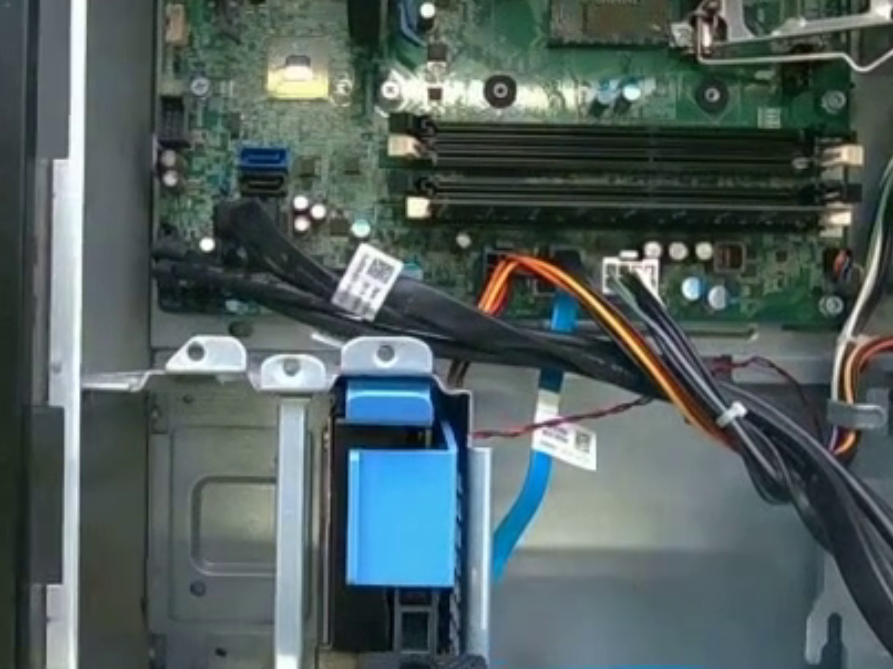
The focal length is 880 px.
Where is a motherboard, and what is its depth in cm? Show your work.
Pixel: (426, 52)
Opposite edges: (161, 67), (850, 72)
Span in the image = sqrt((850 - 161)^2 + (72 - 67)^2) = 689 px
Actual span ≈ 24.2 cm
Distance from the camera = focal length * actual span / span in the image = 880 * 24.2 / 689 = 30.9 cm
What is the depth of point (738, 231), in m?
0.306
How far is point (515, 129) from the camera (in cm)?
30.1
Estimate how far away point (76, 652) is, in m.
0.159
